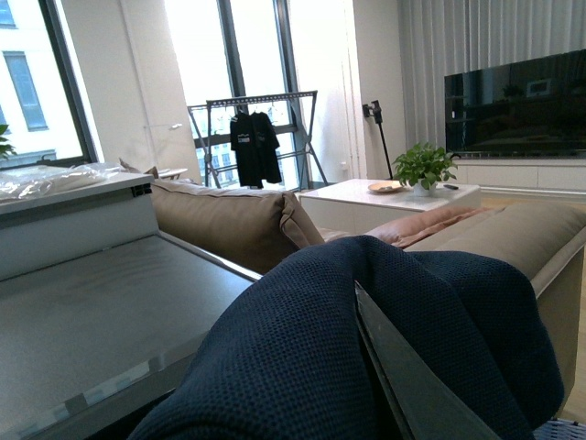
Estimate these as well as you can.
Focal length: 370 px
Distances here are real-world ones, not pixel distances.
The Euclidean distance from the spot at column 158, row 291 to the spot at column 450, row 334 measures 0.413 meters.
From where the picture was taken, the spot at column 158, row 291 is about 0.449 meters away.
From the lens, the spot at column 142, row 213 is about 0.722 meters away.
